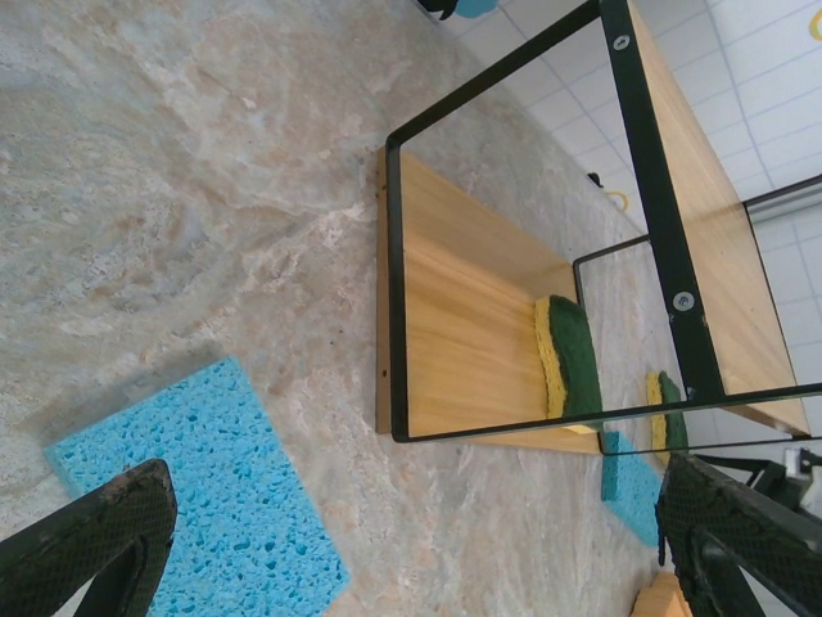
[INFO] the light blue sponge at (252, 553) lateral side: Left
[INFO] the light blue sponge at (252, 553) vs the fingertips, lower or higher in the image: Lower
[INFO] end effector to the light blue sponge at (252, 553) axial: 6.6 centimeters
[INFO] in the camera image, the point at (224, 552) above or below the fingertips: Below
